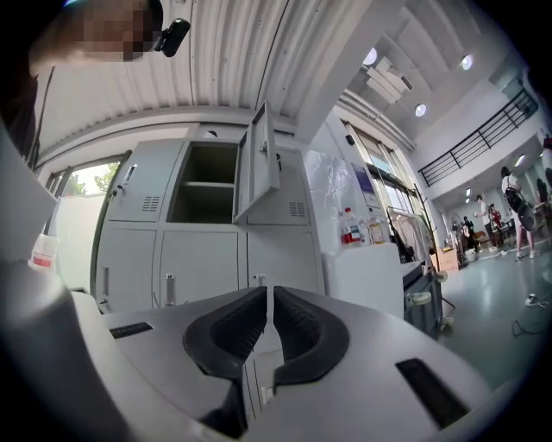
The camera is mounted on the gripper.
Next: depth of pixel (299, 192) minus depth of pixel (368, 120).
Roughly -219.8 centimeters
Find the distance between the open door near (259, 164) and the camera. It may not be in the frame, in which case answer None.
Roughly 35.6 centimeters
